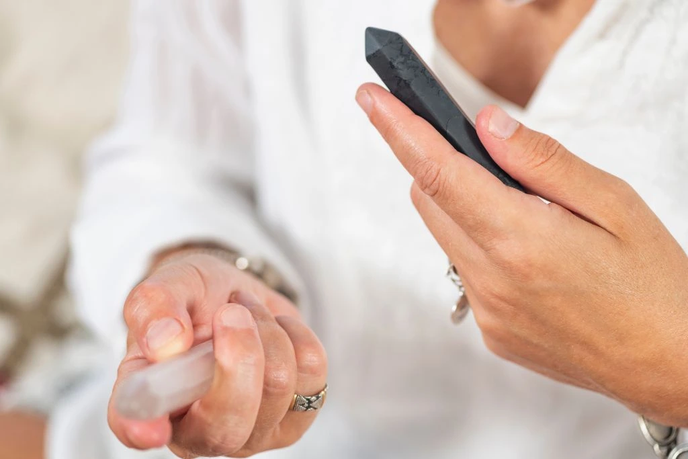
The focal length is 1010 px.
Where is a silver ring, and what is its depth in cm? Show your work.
Position in the image: (461, 298)
Edges: (453, 263), (461, 321)
Size in pixels = √((461 − 453)² + (321 − 263)²) = 59 px
True size ≈ 2.1 cm
Distance = focal length × true size ÷ size in pixels = 1010 × 2.1 ÷ 59 = 35.9 cm
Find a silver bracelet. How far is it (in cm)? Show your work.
Position in the image: (242, 265)
Edges: (179, 246), (297, 296)
Size in pixels = √((297 − 179)² + (296 − 246)²) = 128 px
True size ≈ 5.4 cm
Distance = focal length × true size ÷ size in pixels = 1010 × 5.4 ÷ 128 = 42.6 cm
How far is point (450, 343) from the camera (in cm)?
44.1
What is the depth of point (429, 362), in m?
0.45
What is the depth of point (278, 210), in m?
0.46
